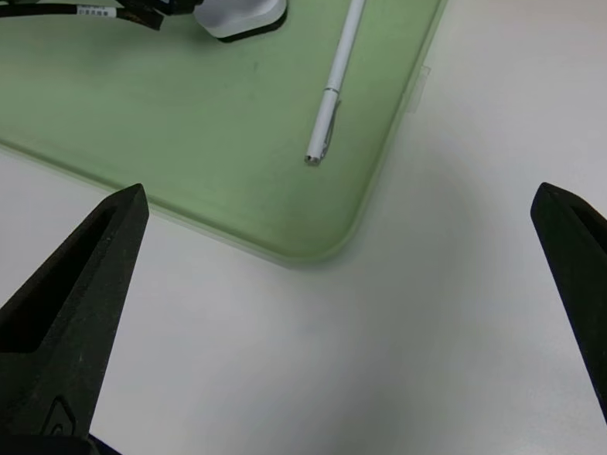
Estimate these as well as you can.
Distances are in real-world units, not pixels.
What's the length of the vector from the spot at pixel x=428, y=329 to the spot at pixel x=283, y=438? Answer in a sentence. It's about 9.8 centimetres.
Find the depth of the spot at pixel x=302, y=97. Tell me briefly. Estimated at 31.7 centimetres.
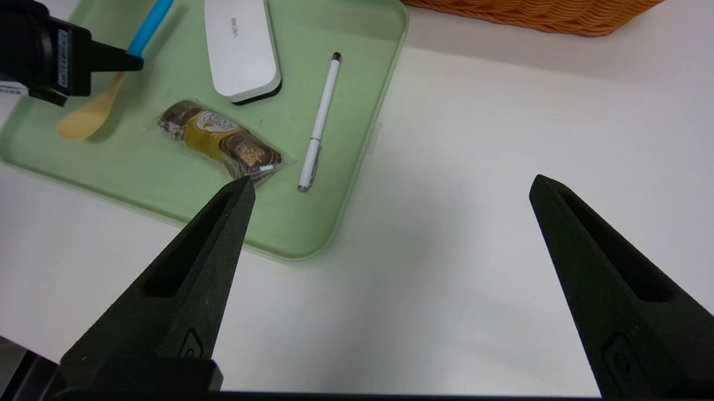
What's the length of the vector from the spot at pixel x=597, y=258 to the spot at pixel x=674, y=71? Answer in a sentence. It's about 31.9 centimetres.
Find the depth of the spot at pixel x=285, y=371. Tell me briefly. Estimated at 27.3 centimetres.
